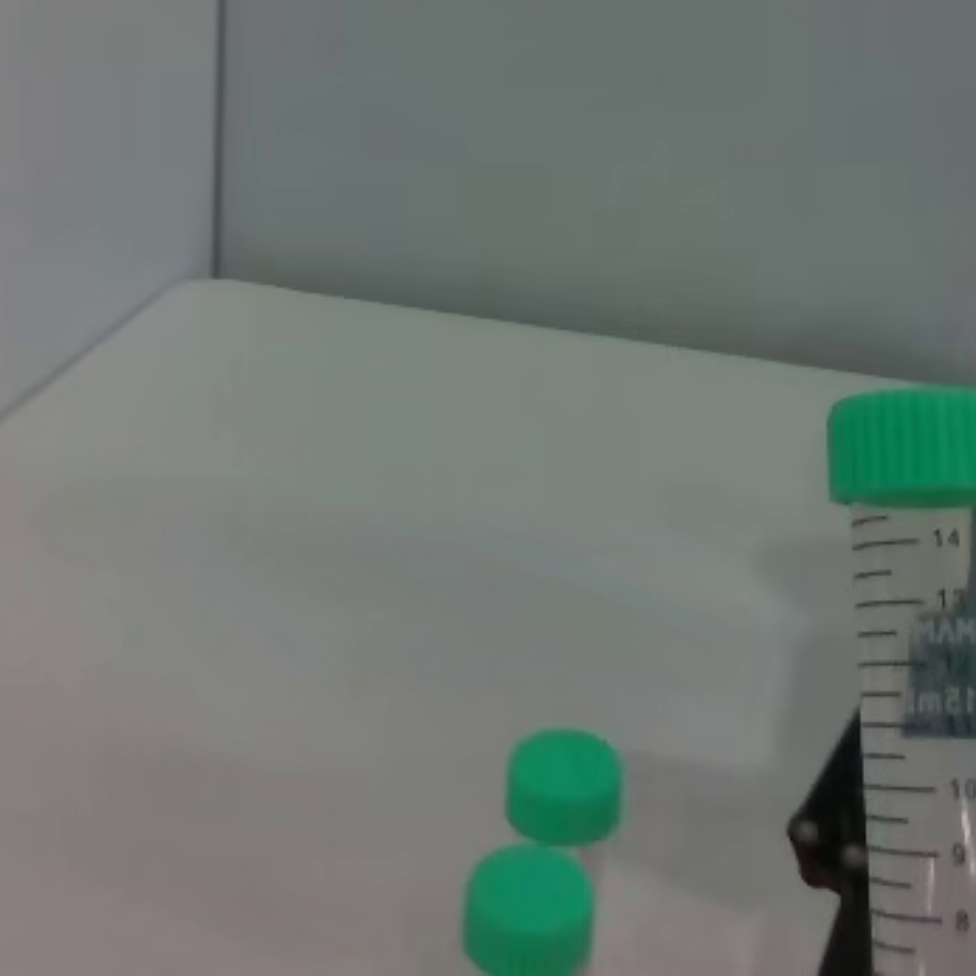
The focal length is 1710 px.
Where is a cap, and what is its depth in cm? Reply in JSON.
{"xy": [531, 904], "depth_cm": 27.5}
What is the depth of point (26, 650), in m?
0.541
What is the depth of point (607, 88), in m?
0.822
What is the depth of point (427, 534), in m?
0.636
